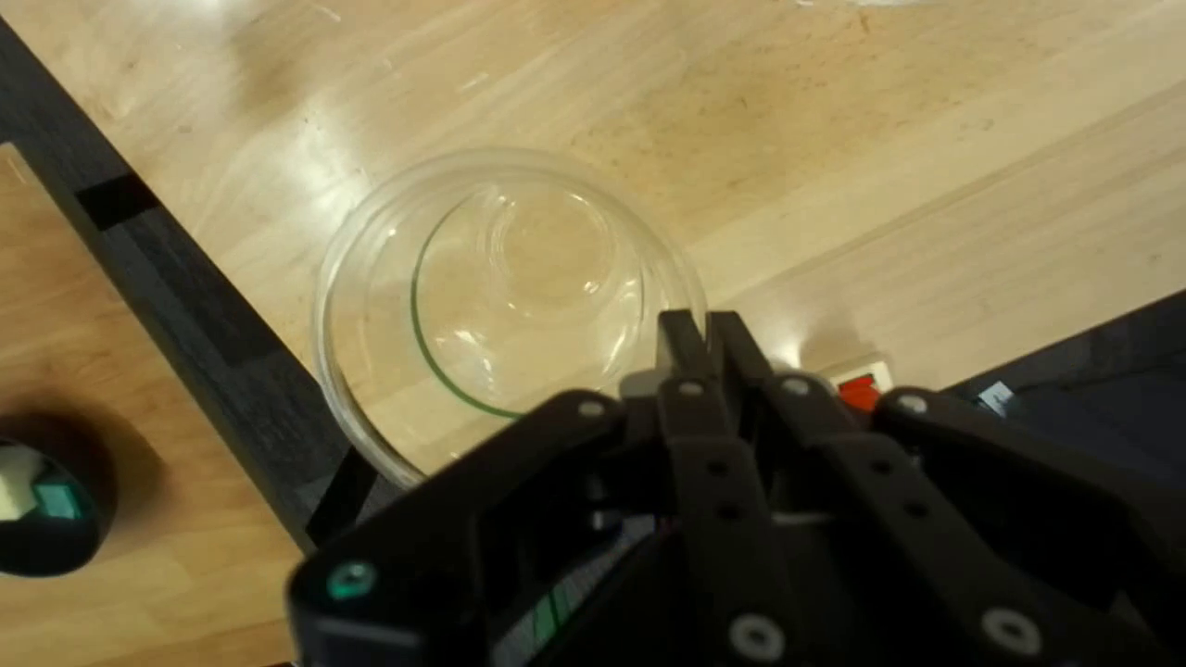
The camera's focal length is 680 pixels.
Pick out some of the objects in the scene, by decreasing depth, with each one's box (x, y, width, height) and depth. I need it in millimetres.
- black cup: [0, 414, 117, 163], 644 mm
- teal sponge: [33, 469, 49, 51], 641 mm

